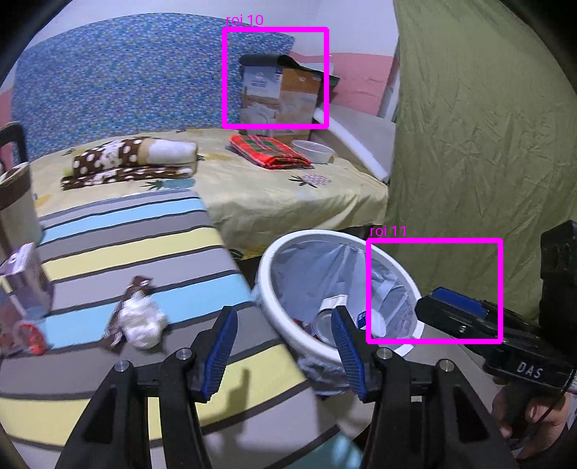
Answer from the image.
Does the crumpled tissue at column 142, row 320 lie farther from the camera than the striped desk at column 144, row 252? No.
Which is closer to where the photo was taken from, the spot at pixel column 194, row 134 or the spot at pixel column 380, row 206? spot at pixel column 380, row 206
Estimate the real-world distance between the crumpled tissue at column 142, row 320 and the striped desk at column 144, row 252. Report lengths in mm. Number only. 130
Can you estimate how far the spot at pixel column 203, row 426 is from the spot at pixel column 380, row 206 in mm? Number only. 976
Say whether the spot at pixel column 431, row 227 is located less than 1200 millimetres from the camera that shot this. Yes.
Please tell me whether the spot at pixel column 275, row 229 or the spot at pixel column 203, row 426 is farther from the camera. spot at pixel column 275, row 229
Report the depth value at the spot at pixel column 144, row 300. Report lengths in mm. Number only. 159
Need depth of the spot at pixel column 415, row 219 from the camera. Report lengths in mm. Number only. 893
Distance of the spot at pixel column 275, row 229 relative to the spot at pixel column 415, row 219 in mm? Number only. 671
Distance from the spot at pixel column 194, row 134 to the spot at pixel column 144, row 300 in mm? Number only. 1267
